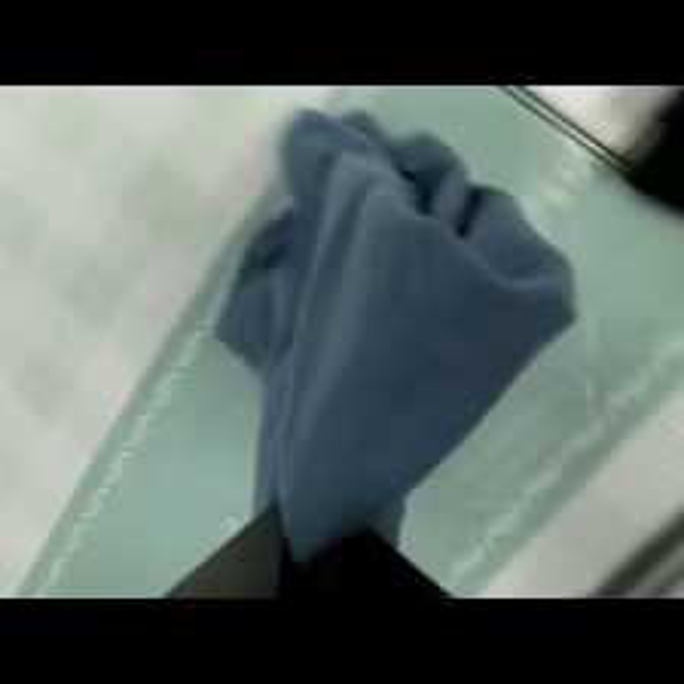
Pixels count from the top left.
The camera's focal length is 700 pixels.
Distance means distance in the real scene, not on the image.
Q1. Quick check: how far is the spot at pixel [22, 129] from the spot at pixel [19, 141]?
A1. That's roughly 0.9 centimetres.

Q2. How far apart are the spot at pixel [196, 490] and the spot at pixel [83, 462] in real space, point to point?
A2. Around 9.8 centimetres, point to point.

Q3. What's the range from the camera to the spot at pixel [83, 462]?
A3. Approximately 53.7 centimetres.

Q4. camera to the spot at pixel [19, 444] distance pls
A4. Maybe 54.9 centimetres.

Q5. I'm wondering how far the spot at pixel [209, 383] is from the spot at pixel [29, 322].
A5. Roughly 15.3 centimetres.

